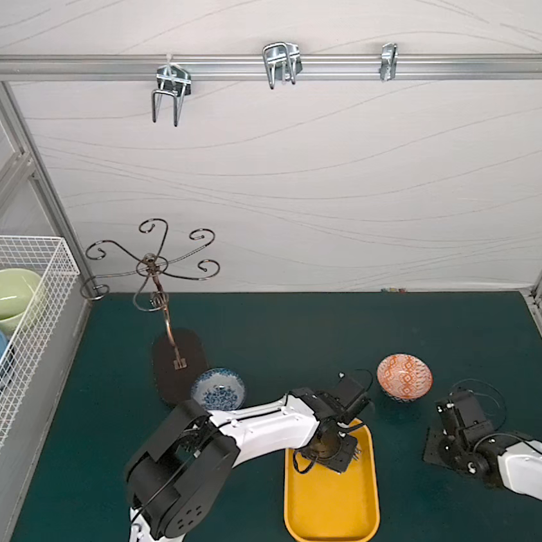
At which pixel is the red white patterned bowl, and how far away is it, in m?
(404, 376), 1.059 m
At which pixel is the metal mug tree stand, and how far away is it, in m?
(153, 267), 0.839 m
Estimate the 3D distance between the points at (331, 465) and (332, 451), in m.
0.05
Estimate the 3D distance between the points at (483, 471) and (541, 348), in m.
0.60
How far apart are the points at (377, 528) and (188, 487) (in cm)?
41.7
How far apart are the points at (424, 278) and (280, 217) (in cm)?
41.4
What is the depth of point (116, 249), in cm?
86.2
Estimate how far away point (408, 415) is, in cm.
100.2
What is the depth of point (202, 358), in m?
1.08
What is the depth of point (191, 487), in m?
0.50
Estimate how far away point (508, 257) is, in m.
1.20
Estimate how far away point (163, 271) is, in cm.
82.9
